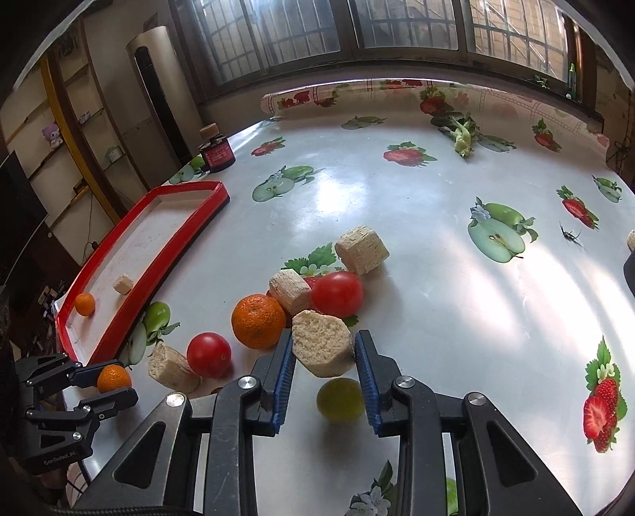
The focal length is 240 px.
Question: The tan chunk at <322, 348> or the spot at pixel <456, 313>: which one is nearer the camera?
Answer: The tan chunk at <322, 348> is the nearer one.

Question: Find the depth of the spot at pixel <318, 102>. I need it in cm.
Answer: Roughly 46.8 centimeters from the viewpoint.

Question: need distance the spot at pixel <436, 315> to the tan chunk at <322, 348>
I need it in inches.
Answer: Best guess: 3.6 inches.

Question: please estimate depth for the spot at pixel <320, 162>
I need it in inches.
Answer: 13.0 inches or so.

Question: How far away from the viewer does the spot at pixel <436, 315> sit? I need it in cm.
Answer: I'd estimate 15.3 centimeters.

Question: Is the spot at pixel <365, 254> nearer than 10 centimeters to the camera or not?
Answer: no

